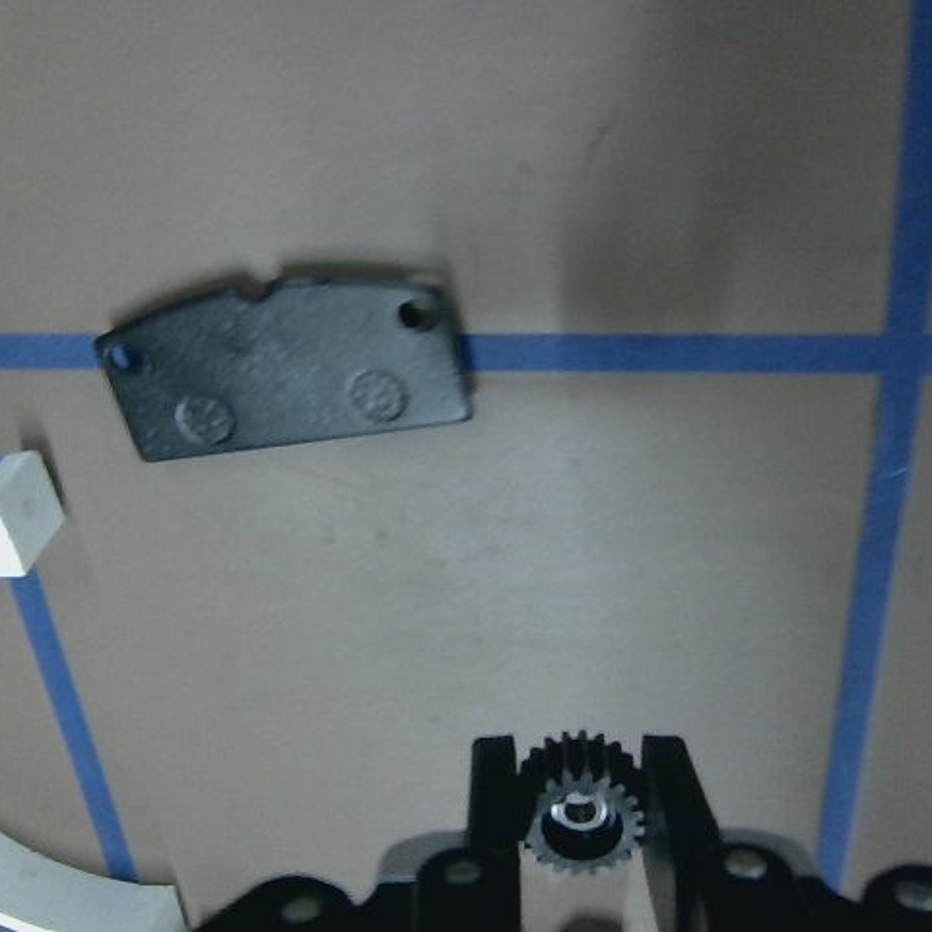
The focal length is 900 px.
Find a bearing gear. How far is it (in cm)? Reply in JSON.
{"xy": [587, 826], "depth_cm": 15.3}
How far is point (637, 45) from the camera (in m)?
0.19
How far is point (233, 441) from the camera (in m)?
0.23
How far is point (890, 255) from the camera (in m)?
0.20
